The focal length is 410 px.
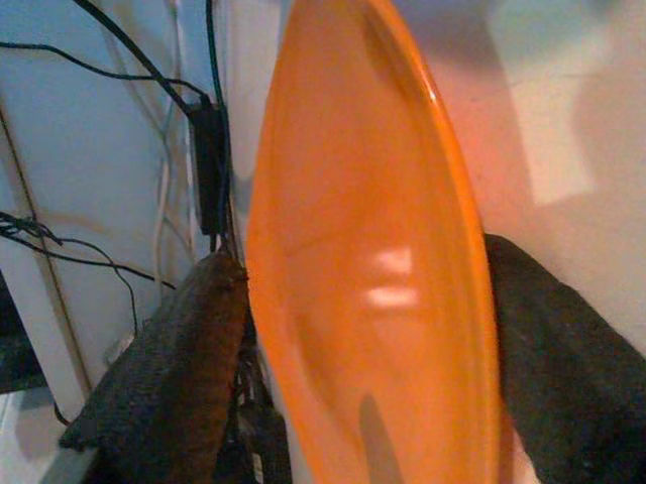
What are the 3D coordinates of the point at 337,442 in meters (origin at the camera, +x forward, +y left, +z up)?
(0.195, -0.006, -0.094)

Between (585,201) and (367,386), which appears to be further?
(367,386)

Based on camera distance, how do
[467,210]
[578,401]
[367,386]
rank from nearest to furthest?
[578,401], [467,210], [367,386]

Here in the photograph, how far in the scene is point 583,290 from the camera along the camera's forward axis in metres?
0.079

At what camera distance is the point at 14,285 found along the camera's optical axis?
45.7 cm

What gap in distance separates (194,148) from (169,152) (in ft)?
0.156

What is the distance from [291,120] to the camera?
0.671 feet

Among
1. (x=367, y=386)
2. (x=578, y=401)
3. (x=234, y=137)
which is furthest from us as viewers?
(x=234, y=137)

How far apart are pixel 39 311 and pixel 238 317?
51.6cm

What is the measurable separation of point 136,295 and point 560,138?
0.544 metres

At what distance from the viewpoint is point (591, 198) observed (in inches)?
3.02

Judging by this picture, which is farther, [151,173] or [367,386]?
[151,173]

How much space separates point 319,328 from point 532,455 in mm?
142

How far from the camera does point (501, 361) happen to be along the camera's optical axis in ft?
0.258

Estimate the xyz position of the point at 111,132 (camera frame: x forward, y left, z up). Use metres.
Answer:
(0.410, 0.215, 0.116)

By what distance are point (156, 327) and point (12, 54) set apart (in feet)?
1.313

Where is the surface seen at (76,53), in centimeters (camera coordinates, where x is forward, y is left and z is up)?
(35.8, 22.0, 17.2)

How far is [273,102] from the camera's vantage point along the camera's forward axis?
0.214 m

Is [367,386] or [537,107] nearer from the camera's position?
[537,107]

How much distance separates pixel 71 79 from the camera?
36.8cm

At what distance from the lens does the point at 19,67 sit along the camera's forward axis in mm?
350

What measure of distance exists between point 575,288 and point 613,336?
17 millimetres

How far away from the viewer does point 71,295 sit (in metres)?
0.506
